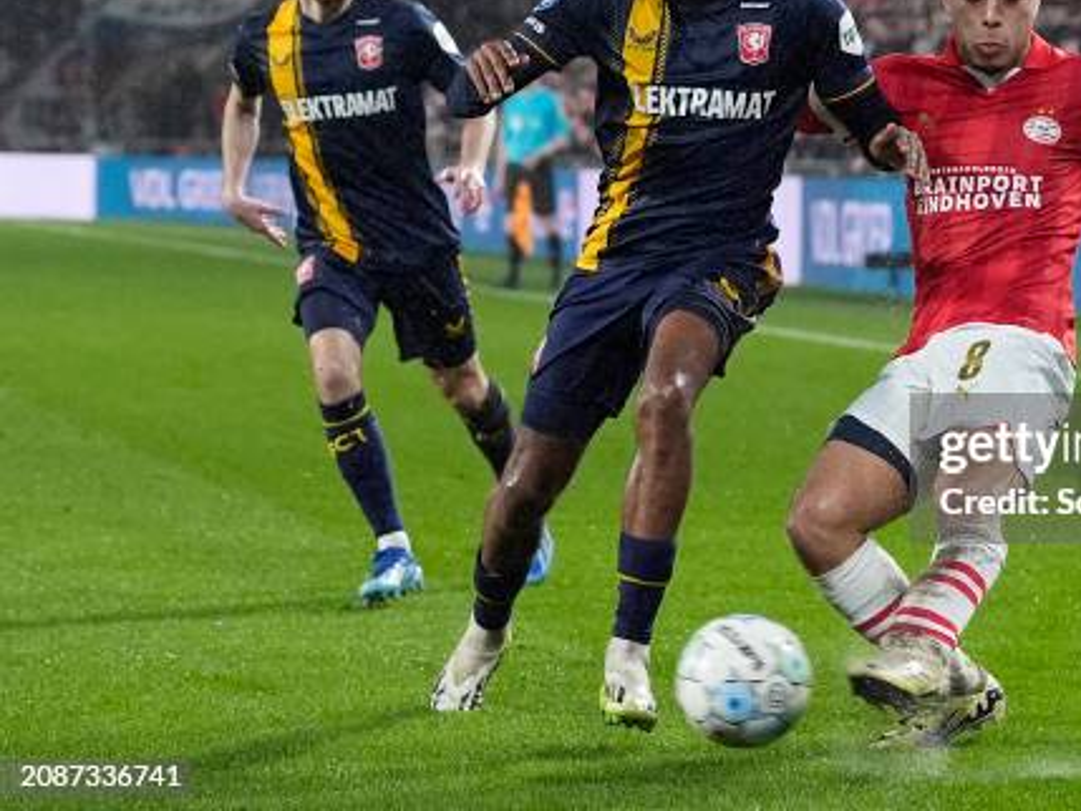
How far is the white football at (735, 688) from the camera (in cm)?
1123.4
